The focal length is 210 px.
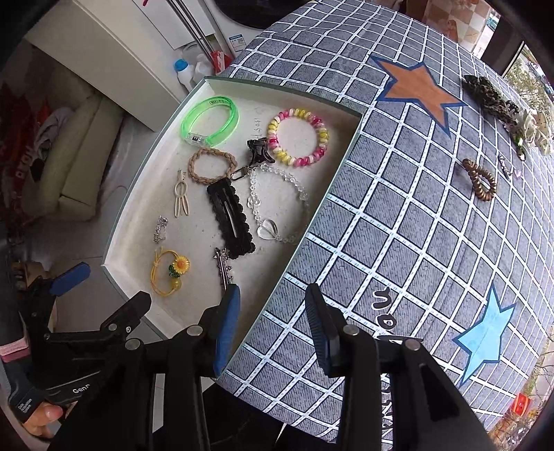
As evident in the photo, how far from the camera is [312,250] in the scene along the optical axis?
0.648 ft

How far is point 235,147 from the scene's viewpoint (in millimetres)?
222

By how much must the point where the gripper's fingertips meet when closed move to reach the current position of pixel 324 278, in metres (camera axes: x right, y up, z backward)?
(0.049, -0.003, -0.063)

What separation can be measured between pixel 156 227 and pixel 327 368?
239 millimetres

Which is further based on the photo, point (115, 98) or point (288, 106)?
point (115, 98)

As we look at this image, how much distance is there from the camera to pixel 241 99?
228 mm

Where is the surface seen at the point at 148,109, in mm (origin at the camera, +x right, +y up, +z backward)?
(-606, 629, -784)

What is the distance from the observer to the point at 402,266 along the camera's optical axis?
6.97 inches

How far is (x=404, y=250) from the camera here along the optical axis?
0.583 ft

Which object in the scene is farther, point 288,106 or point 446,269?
point 288,106

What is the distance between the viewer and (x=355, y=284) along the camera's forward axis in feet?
0.61

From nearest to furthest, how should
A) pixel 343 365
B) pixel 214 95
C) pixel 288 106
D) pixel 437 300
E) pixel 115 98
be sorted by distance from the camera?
pixel 343 365, pixel 437 300, pixel 288 106, pixel 214 95, pixel 115 98

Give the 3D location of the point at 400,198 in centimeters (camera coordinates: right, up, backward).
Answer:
(13.0, 3.9, -18.3)

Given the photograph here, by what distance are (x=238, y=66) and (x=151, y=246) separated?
28.0 centimetres

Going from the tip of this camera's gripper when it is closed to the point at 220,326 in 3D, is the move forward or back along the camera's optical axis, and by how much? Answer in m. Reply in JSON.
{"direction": "back", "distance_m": 0.048}

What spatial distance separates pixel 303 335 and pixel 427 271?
14.1 centimetres

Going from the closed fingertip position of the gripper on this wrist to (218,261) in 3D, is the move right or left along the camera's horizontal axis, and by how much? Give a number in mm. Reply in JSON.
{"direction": "left", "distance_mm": 54}

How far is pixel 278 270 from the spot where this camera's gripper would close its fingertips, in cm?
6.9

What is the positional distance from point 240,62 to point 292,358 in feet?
1.27

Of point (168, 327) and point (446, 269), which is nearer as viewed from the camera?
point (446, 269)

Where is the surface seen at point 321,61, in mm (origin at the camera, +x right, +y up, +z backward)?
(69, 244, -216)

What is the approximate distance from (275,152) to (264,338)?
0.613ft

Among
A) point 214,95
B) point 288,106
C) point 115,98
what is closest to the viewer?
point 288,106

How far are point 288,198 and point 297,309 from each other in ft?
0.35

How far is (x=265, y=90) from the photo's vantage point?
0.20m

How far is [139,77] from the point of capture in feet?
1.86

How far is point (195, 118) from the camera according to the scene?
0.24 metres
